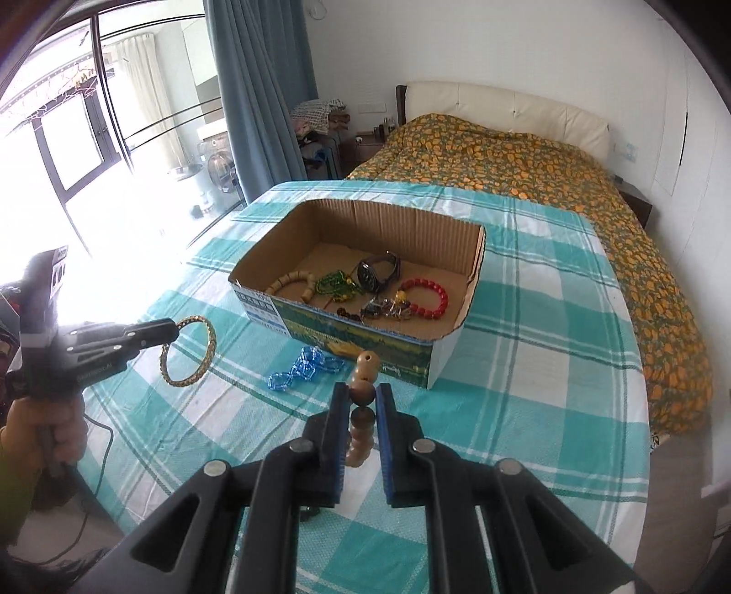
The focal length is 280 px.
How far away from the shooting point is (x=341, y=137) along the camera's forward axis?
213.9cm

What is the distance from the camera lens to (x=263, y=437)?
0.899 feet

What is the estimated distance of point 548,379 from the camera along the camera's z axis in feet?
0.877

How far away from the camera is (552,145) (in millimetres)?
1358

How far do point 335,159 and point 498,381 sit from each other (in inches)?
93.82

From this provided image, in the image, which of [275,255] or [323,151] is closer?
[275,255]

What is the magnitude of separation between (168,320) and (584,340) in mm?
482

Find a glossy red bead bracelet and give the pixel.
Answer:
[430, 297]

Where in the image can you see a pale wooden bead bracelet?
(291, 278)

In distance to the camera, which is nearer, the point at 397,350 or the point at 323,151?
the point at 397,350

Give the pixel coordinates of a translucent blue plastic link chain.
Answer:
(302, 368)

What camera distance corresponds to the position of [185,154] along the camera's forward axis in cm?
225.0

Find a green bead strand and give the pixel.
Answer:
(336,283)

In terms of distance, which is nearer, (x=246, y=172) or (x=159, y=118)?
(x=246, y=172)

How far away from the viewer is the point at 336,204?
1.346 ft

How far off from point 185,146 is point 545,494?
342.9cm

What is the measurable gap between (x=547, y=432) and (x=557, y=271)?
0.914ft

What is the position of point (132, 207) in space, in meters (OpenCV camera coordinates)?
(-2.106, -1.000, 1.803)

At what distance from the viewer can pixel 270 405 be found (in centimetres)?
30.0

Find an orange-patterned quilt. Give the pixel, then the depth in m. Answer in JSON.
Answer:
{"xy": [526, 156], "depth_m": 1.400}

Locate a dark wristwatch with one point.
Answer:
[377, 272]

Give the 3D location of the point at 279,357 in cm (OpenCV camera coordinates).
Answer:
(-10.3, 5.2, 34.5)

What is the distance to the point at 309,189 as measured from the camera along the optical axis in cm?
69.6
